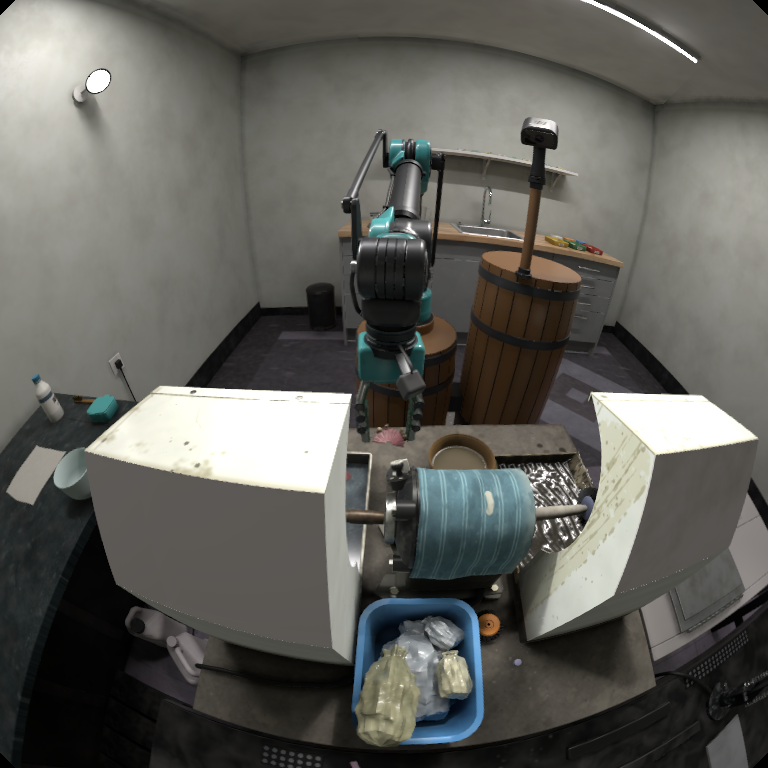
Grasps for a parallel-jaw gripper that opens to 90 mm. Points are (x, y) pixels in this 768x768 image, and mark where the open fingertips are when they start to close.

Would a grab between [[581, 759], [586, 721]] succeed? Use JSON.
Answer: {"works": false, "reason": "off_balance"}

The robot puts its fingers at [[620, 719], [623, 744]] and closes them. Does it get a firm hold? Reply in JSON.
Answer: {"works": true}

